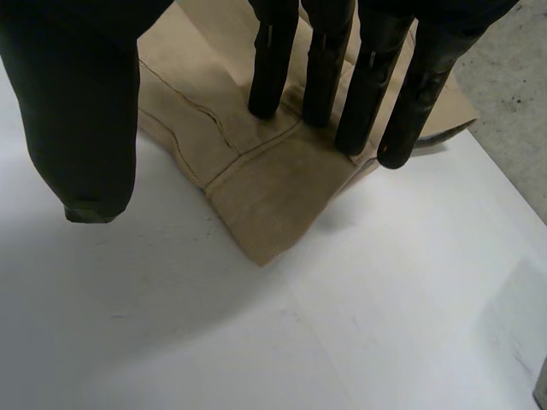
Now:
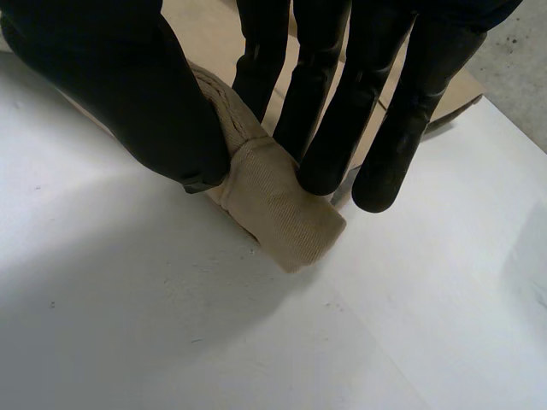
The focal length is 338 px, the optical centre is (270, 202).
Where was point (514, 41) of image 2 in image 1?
[518, 101]
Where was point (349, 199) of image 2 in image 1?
[329, 209]
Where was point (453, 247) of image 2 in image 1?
[432, 282]
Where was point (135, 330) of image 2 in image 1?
[46, 290]
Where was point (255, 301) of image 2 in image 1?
[200, 289]
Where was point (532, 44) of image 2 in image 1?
[535, 107]
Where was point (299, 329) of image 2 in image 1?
[245, 330]
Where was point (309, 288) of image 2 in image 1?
[267, 289]
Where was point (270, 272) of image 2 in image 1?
[225, 263]
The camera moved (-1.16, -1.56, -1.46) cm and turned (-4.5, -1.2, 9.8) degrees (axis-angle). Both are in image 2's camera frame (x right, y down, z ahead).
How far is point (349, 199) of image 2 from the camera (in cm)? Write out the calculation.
In image 1: (329, 209)
Lens distortion: small
Without the rotation = (329, 209) rotated by (4.5, 1.2, -9.8) degrees = (335, 172)
Shift in y = 172 - 199 = -27 px
Pixels from centre = 172 - 202 = -30 px
Depth = (focal length · move down - pixels from centre · move ahead) / shift = (338 · (-1.56) - (-30) · (-1.46)) / (-27) = (-527.28 - 43.8) / (-27) = -571.08 / (-27) = 21.2 cm
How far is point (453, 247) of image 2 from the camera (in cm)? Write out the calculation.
In image 1: (432, 282)
Lens distortion: small
Without the rotation = (432, 282) rotated by (4.5, 1.2, -9.8) degrees = (448, 226)
Shift in y = 226 - 247 = -21 px
Pixels from centre = 226 - 202 = 24 px
Depth = (focal length · move down - pixels from centre · move ahead) / shift = (338 · (-1.56) - 24 · (-1.46)) / (-21) = (-527.28 - (-35.04)) / (-21) = -492.24 / (-21) = 23.4 cm
